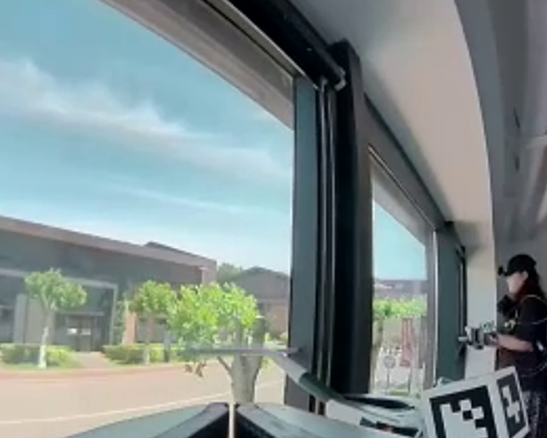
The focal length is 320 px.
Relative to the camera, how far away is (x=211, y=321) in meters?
0.442

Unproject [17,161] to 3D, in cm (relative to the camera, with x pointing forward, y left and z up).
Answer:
(26.8, 26.2, 6.7)

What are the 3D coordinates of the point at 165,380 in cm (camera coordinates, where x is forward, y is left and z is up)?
(36.7, 13.8, -21.1)

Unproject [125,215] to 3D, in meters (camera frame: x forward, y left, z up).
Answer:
(0.361, 0.179, 0.006)

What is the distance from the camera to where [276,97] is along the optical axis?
25.78 inches

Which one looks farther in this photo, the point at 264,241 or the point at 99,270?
the point at 264,241

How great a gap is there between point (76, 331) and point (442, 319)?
2218 mm

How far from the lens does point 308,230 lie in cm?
59.5

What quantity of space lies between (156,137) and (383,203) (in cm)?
91.1

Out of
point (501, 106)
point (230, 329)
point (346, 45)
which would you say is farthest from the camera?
point (501, 106)

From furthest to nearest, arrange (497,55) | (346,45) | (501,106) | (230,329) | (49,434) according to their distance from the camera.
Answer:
(501,106)
(497,55)
(346,45)
(230,329)
(49,434)

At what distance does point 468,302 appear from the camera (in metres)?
2.595

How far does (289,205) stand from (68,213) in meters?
0.415

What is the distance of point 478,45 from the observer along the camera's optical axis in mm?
955

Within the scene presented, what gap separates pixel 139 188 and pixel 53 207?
0.113 meters

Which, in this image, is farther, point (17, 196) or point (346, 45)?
point (346, 45)

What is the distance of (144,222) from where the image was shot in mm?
381

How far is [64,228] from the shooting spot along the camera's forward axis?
0.300 m

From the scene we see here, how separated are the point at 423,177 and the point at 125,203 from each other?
55.25 inches

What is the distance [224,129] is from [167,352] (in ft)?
1.178

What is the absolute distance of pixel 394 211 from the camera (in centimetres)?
123.4

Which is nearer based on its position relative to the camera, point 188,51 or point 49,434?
point 49,434

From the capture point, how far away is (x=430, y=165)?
4.323ft
